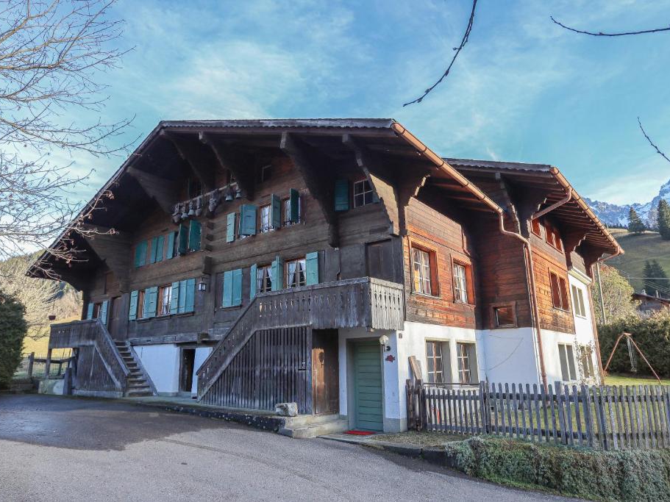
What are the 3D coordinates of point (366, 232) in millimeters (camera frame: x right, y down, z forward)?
(891, -518, 13261)

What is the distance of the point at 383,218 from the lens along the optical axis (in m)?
12.9

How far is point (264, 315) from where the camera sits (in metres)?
12.7

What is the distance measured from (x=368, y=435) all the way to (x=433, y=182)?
7272 mm

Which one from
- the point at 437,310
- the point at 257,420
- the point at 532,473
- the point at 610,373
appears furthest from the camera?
the point at 610,373

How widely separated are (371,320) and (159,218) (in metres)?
13.6

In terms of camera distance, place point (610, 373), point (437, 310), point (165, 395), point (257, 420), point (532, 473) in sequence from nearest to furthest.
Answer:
point (532, 473)
point (257, 420)
point (437, 310)
point (165, 395)
point (610, 373)

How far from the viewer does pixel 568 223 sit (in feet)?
65.0

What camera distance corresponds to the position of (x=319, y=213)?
14368mm

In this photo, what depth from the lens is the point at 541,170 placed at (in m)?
13.6

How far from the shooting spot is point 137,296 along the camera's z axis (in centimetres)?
2088

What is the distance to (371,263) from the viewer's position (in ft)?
43.0

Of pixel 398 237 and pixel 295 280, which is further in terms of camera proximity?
pixel 295 280

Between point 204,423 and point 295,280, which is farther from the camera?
point 295,280

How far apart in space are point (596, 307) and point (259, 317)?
116ft

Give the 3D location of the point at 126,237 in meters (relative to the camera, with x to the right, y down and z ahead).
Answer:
(-9.59, -0.62, 21.99)

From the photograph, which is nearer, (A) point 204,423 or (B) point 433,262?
(A) point 204,423

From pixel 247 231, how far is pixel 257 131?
138 inches

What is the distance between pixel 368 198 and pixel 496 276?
545 cm

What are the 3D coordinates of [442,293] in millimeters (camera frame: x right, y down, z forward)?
(3144, 1244, 13806)

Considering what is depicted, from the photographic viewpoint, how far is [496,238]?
1586cm

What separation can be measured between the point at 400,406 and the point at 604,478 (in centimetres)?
439

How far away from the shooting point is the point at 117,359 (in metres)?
17.7
